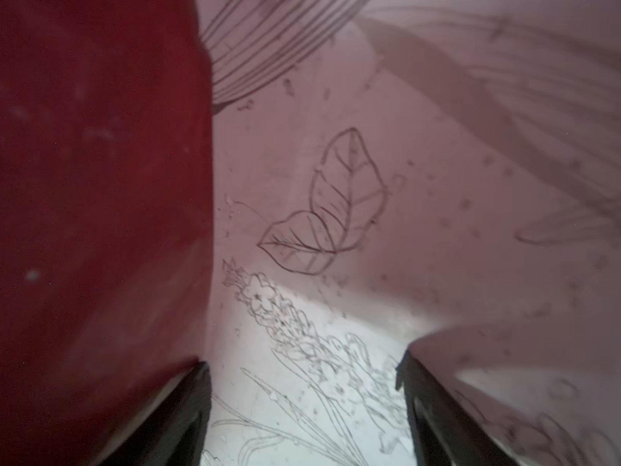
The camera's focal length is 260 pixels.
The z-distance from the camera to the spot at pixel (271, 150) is 10.6 centimeters.
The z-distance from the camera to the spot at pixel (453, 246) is 8.0 centimeters.
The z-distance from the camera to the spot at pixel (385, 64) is 7.8 centimeters.
